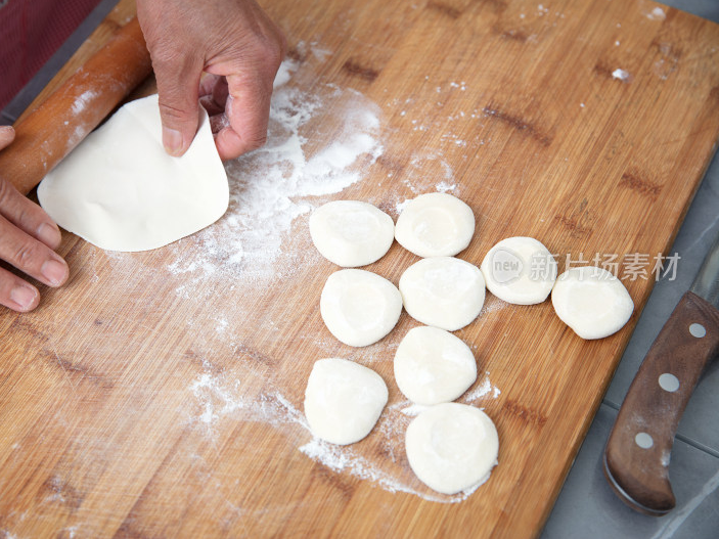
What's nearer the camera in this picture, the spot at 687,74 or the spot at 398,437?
The spot at 398,437

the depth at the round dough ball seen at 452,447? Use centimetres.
Approx. 48.1 cm

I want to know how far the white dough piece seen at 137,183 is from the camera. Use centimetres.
Approx. 55.2 cm

